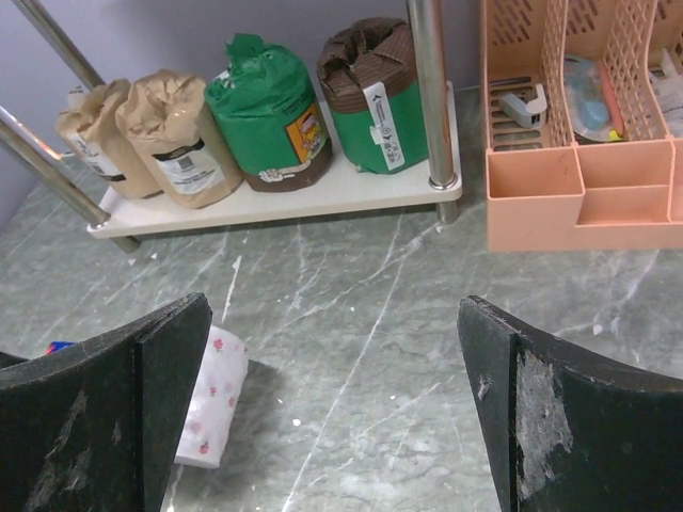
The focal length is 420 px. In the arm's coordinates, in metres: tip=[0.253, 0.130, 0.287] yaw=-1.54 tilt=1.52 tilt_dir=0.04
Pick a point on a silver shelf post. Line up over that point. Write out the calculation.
Silver shelf post: at (432, 98)
Where the gripper would land: (435, 453)
Offset right in the picture ≈ 0.049 m
Offset up in the picture ≈ 0.247 m
Picture right, in the arm's axes = (cos(yaw), sin(yaw)) = (cos(-1.54), sin(-1.54)) = (0.031, -1.000)
Picture up, in the arm's axes = (-sin(yaw), cos(yaw)) = (1.000, 0.031)
Move = offset right × picture right + offset up × picture up = 0.049 × (0.031, -1.000) + 0.247 × (1.000, 0.031) = (0.249, -0.041) m
Target = tip + move = (0.253, 0.130) + (0.249, -0.041) = (0.502, 0.089) m
Distance to move = √(0.249² + (-0.041)²) = 0.252 m
Lined up already (within 0.02 m)? 0.252 ≥ 0.02, so no
